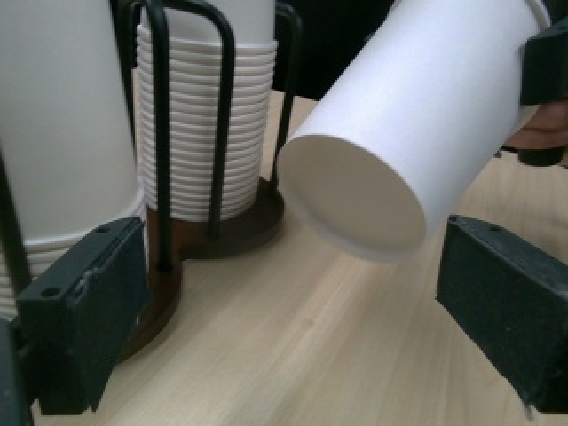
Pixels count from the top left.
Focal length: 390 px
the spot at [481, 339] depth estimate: 3.3 inches
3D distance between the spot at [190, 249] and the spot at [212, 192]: 1.4 inches
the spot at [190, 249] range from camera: 8.2 inches
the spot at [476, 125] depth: 4.7 inches
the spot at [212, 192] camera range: 7.9 inches
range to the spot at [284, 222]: 10.4 inches
